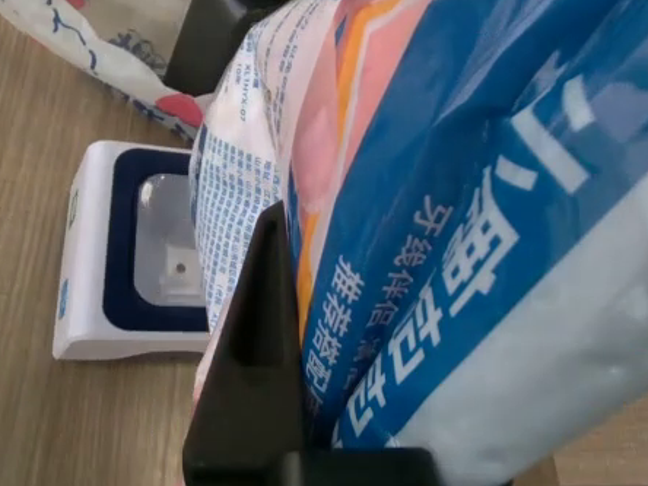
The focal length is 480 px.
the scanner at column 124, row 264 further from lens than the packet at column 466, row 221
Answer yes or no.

Yes.

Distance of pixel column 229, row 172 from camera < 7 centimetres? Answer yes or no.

No.

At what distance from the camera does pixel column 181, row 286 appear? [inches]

Around 8.6 inches.

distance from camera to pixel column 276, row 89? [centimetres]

Around 9.9 centimetres.

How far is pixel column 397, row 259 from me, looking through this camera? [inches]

Around 2.6 inches.

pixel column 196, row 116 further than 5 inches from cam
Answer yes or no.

Yes.

